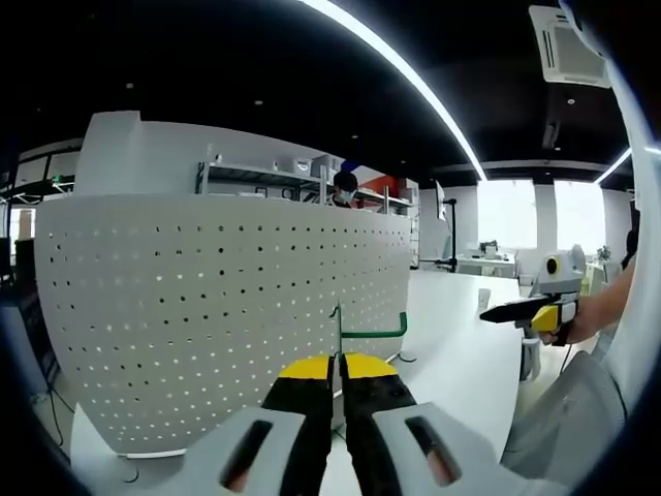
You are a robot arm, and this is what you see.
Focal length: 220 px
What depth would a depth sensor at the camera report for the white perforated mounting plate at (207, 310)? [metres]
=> 0.220 metres
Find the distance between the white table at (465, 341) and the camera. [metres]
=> 0.569 metres
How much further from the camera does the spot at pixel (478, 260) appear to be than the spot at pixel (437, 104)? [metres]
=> 1.014 metres
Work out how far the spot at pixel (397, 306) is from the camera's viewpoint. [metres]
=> 0.514 metres
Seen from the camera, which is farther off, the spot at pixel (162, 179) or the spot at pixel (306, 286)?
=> the spot at pixel (162, 179)
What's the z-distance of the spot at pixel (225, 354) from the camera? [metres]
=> 0.234 metres
